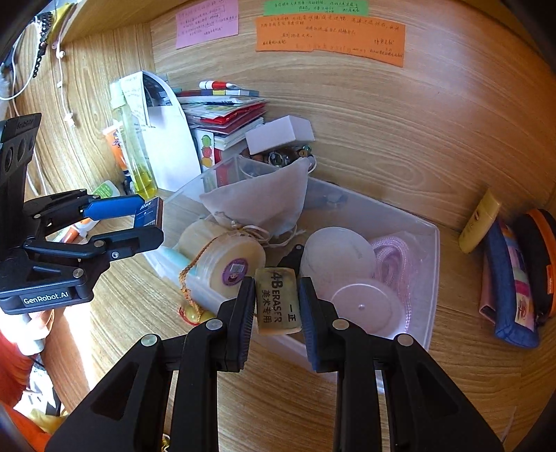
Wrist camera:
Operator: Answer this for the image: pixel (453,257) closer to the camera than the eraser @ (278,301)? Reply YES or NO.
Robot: NO
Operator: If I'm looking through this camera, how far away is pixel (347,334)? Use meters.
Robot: Close to 0.069 meters.
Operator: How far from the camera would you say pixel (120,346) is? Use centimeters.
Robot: 15.7 centimeters or so.
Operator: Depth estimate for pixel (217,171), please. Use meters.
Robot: Roughly 0.244 meters from the viewpoint.
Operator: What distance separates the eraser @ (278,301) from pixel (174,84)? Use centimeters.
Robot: Estimated: 45.1 centimeters.
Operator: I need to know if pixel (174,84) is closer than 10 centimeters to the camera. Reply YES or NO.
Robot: NO
